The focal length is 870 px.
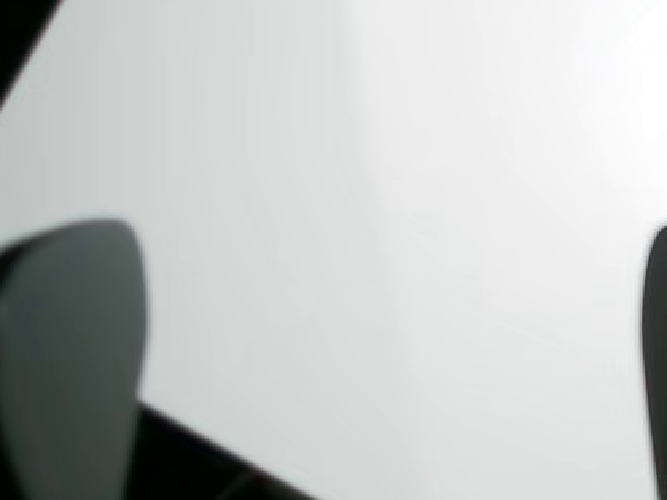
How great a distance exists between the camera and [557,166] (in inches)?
9.37

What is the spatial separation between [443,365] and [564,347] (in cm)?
3.3

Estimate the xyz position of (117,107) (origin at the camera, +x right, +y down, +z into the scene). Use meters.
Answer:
(-0.063, -0.041, 0.268)

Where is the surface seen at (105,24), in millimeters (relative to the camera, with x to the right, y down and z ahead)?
(-68, -67, 275)

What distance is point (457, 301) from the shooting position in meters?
0.23

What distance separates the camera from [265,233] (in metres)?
0.25

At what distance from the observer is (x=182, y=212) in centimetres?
25.7

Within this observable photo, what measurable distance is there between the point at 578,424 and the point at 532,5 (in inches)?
4.70

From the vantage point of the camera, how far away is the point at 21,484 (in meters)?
0.08

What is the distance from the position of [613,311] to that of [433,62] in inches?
3.44

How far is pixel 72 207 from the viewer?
263 millimetres

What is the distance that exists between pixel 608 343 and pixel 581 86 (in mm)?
72

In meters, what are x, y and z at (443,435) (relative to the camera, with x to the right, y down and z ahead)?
(0.030, 0.050, 0.227)

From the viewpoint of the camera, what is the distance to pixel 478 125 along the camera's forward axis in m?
0.24

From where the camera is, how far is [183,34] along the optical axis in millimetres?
269

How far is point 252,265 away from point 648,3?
13.4 centimetres

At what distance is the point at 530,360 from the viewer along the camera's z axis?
8.94 inches

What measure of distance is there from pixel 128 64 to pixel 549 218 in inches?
5.26
